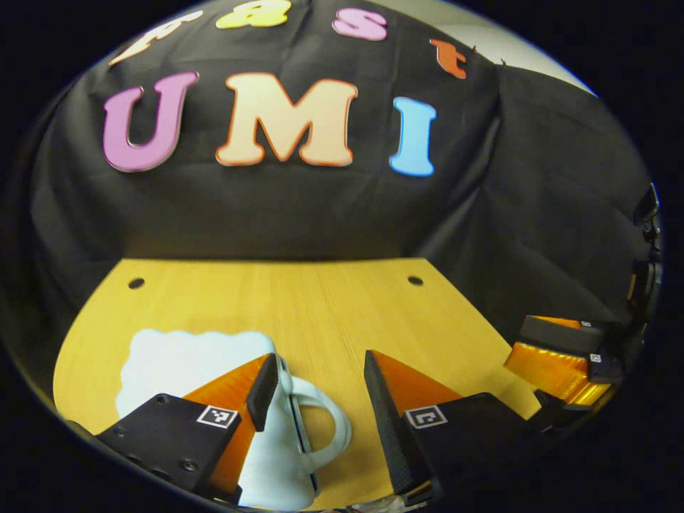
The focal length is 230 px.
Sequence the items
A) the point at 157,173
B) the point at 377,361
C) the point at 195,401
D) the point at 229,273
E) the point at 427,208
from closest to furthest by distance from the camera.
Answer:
the point at 195,401, the point at 377,361, the point at 157,173, the point at 229,273, the point at 427,208

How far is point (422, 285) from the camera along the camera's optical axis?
0.690 m

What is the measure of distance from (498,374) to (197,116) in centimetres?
100.3

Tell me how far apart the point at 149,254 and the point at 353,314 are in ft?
2.112

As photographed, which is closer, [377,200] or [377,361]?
[377,361]

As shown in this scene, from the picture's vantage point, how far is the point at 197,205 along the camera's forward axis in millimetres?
497

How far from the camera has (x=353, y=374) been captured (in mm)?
373

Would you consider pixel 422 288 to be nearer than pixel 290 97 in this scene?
No

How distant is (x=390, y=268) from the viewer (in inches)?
29.56

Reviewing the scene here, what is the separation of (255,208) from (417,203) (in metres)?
0.517

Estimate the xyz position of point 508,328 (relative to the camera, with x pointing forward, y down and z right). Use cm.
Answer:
(84.8, 39.2, 82.9)

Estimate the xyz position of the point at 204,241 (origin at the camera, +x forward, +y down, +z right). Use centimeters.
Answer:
(56.6, -5.0, -39.0)

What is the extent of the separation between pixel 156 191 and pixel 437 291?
88.3cm

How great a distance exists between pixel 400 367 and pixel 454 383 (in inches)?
15.70

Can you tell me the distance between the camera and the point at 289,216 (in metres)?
0.610

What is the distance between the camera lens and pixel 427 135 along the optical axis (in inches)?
23.17

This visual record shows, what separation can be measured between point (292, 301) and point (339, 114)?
552 millimetres

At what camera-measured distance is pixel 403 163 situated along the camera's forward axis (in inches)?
24.52

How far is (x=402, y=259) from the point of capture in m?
0.825

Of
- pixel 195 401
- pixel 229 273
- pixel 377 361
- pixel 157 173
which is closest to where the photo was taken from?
pixel 195 401

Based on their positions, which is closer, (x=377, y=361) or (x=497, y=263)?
(x=377, y=361)

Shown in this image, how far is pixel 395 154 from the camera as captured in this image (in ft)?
1.964

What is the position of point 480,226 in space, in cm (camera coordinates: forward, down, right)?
(78.1, -13.5, 55.3)
